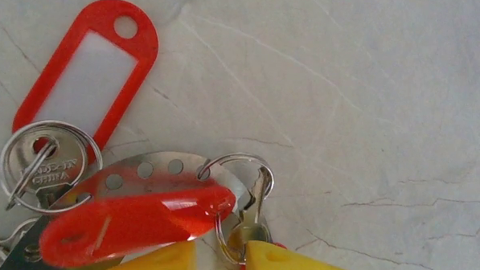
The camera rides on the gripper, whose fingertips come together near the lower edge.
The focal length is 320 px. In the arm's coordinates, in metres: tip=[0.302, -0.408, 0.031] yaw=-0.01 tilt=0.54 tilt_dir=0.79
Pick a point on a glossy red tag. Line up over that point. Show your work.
Glossy red tag: at (134, 222)
Spot straight below the gripper: (212, 248)
Offset right in the picture ≈ -0.026 m
Offset up in the picture ≈ 0.016 m
Picture right, in the arm's axes = (cos(yaw), sin(yaw)) = (cos(-0.01), sin(-0.01)) = (1.000, -0.010)
Picture up, in the arm's axes = (-sin(yaw), cos(yaw)) = (0.010, 1.000)
Move = offset right × picture right + offset up × picture up = -0.026 × (1.000, -0.010) + 0.016 × (0.010, 1.000) = (-0.026, 0.016) m
Goal = tip + move = (0.302, -0.408) + (-0.026, 0.016) = (0.276, -0.392) m
Distance to move = √((-0.026)² + 0.016²) = 0.031 m
Lined up to begin with (within 0.02 m)? 0.031 ≥ 0.02, so no
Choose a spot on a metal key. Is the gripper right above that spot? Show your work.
Metal key: at (253, 214)
Spot straight below the gripper: (212, 248)
Offset right in the picture ≈ 0.012 m
Offset up in the picture ≈ 0.010 m
Picture right, in the arm's axes = (cos(yaw), sin(yaw)) = (cos(-0.01), sin(-0.01)) = (1.000, -0.010)
Picture up, in the arm's axes = (-sin(yaw), cos(yaw)) = (0.010, 1.000)
Move = offset right × picture right + offset up × picture up = 0.012 × (1.000, -0.010) + 0.010 × (0.010, 1.000) = (0.012, 0.010) m
Goal = tip + move = (0.302, -0.408) + (0.012, 0.010) = (0.314, -0.398) m
Distance to move = √(0.012² + 0.010²) = 0.016 m
Lined up (within 0.02 m)? 0.016 < 0.02, so yes
